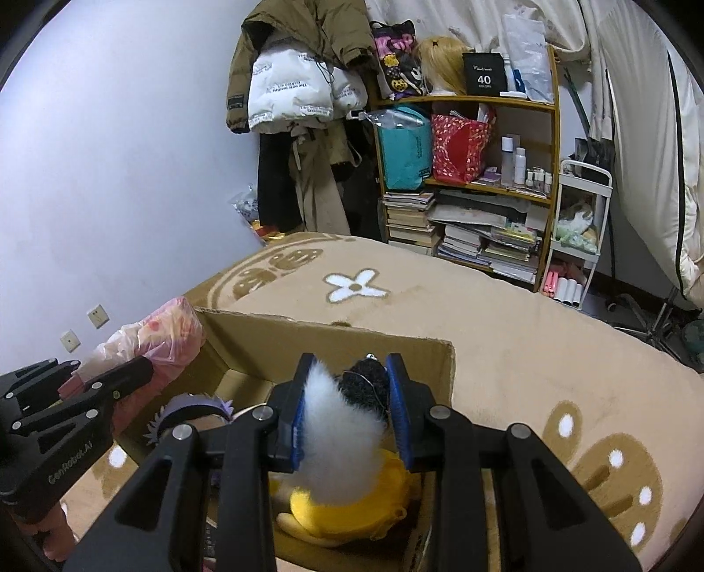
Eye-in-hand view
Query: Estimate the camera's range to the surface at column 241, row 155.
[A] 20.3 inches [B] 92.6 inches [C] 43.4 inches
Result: C
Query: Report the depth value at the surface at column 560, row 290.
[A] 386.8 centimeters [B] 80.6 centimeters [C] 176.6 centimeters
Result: B
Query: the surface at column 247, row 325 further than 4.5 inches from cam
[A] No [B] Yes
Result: B
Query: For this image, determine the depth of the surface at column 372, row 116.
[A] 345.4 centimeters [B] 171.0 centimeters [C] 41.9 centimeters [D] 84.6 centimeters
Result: D
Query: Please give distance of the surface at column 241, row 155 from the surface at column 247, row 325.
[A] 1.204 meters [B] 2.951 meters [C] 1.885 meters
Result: A
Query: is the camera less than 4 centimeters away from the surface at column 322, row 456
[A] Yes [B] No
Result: B
